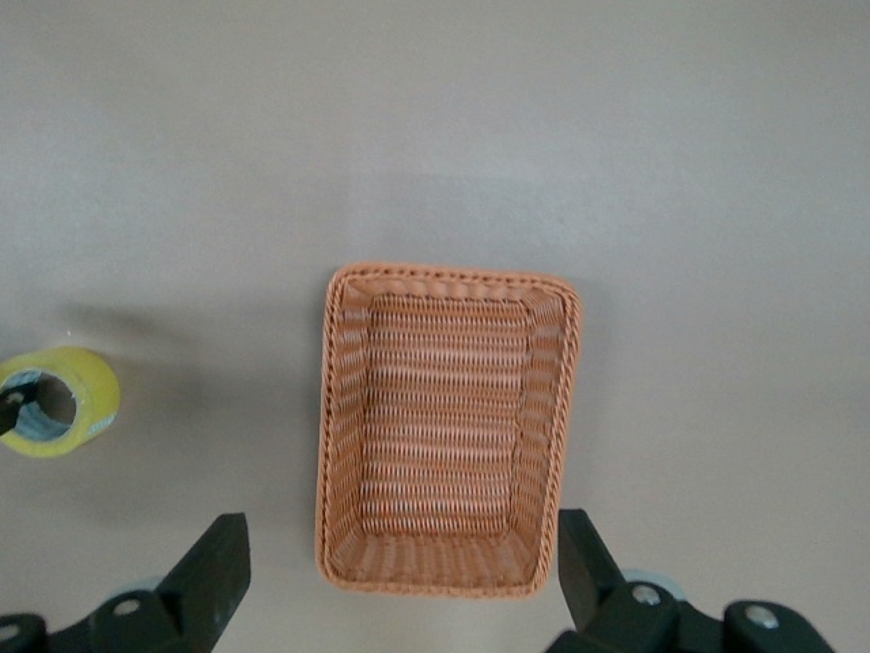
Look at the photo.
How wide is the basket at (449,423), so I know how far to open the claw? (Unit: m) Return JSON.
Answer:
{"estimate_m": 0.240}
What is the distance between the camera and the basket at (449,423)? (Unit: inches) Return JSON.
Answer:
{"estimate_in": 22.7}
